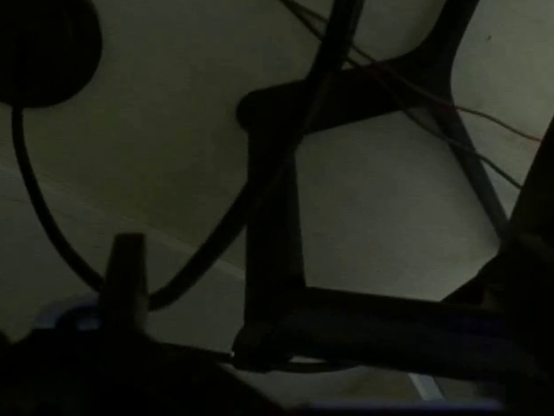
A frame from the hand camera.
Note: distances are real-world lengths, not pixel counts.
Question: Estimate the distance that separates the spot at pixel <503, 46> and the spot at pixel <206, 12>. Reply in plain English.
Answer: Taking depth into account, the spot at pixel <503, 46> and the spot at pixel <206, 12> are 0.283 m apart.

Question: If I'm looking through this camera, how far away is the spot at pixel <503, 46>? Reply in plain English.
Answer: The spot at pixel <503, 46> lies at roughly 0.633 m from the camera.

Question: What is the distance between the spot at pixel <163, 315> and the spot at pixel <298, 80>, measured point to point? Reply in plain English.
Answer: As the crow flies, the spot at pixel <163, 315> to the spot at pixel <298, 80> is 0.309 m.

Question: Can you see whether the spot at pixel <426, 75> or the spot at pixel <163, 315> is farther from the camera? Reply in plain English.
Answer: Depth comparison of the spot at pixel <426, 75> and the spot at pixel <163, 315>: the farther is the spot at pixel <163, 315>.

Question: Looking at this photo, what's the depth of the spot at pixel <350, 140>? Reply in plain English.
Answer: The camera sees the spot at pixel <350, 140> at a depth of 0.653 m.

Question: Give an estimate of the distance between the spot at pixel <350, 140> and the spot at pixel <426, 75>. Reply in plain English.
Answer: Measured point to point, the spot at pixel <350, 140> and the spot at pixel <426, 75> are 0.093 m apart.

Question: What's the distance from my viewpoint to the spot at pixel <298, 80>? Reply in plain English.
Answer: From the viewpoint of this photo, the spot at pixel <298, 80> is 0.601 m away.

